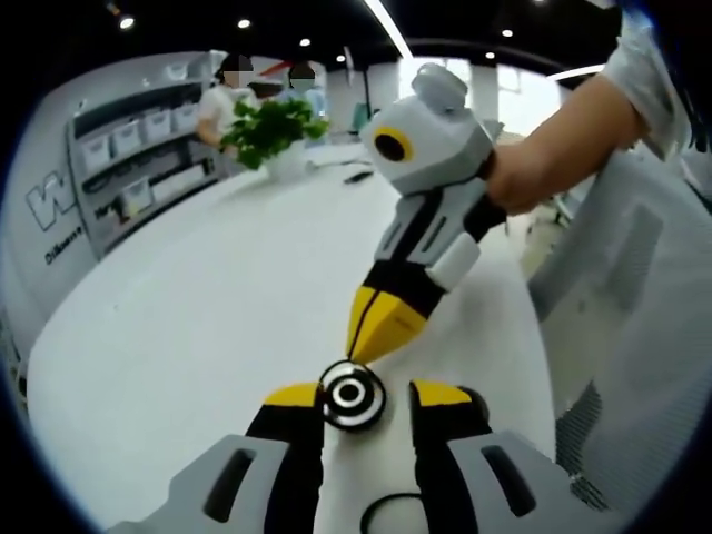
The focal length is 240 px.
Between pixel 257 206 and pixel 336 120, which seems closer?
pixel 257 206

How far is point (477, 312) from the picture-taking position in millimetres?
198

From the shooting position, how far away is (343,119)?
3967mm

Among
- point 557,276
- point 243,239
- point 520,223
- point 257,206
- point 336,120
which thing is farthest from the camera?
point 336,120

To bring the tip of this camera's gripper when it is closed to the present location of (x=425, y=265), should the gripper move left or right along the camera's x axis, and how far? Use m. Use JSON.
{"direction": "right", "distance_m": 0.030}

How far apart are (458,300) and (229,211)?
565mm

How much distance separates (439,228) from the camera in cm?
13.2

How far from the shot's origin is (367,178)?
60.0cm

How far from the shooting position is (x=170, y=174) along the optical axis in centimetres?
175.4

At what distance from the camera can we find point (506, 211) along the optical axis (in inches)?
6.28

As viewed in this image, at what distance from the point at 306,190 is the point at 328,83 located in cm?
480.0

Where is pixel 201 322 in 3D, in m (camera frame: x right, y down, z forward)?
(-0.178, 0.054, 0.214)

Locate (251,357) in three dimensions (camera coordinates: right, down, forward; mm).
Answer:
(-95, 72, 178)

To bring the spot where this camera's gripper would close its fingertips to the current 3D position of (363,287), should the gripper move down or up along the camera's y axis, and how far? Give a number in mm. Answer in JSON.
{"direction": "up", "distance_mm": 49}

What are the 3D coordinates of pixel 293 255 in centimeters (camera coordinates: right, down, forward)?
(-9.3, -2.4, 30.7)

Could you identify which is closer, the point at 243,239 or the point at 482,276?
the point at 482,276

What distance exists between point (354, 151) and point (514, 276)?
112.4 centimetres

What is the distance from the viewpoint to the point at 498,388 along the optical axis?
0.136 m

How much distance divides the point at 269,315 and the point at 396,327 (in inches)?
5.64

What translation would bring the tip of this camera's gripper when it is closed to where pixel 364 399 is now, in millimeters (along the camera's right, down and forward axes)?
(-3, 18, 12)

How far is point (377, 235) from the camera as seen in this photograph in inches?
12.99

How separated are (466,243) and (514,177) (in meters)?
0.080

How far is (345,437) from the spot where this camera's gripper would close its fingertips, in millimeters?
48

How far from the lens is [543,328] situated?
200mm

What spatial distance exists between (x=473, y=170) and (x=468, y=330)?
128 mm

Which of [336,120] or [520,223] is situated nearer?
[520,223]

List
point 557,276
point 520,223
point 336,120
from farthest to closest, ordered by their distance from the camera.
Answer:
point 336,120 → point 520,223 → point 557,276
